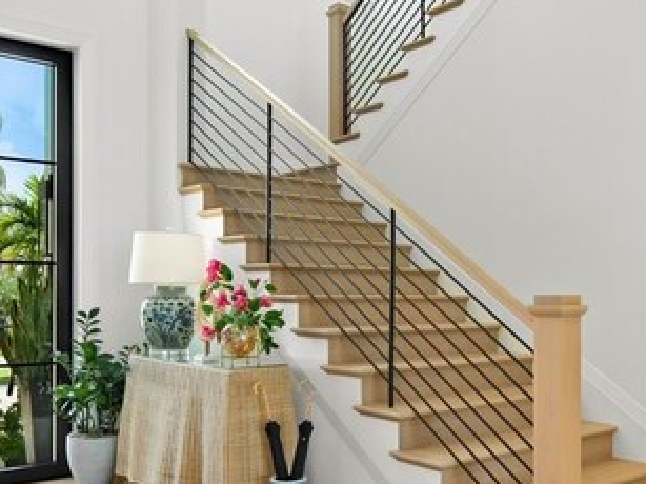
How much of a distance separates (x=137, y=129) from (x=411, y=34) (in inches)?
76.6

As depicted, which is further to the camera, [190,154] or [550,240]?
[190,154]

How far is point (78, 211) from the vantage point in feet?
16.4

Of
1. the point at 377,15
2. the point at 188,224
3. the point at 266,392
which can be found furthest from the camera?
the point at 377,15

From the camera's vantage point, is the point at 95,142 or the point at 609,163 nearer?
the point at 609,163

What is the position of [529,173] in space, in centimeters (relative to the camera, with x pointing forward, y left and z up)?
(408, -111, 37)

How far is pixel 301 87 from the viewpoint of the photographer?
20.2 feet

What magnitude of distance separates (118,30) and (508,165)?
8.79ft

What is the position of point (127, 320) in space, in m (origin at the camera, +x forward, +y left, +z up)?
(5.06, 1.22, -0.51)

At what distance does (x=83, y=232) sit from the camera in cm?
498

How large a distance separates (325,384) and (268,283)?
1.92ft

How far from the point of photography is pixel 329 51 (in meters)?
6.10

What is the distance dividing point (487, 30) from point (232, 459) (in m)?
2.73

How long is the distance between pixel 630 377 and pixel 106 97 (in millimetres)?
3589

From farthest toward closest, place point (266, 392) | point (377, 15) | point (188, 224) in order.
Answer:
point (377, 15), point (188, 224), point (266, 392)

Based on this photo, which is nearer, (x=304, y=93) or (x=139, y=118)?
(x=139, y=118)

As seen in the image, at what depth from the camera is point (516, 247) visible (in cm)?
413

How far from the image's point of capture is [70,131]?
5088mm

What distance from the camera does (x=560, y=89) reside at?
13.0 ft

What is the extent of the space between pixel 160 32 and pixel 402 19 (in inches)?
65.4

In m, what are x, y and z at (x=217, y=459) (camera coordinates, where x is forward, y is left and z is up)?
(3.43, 0.46, -0.96)

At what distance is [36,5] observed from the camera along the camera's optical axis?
492cm

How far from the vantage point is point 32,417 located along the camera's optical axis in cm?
487
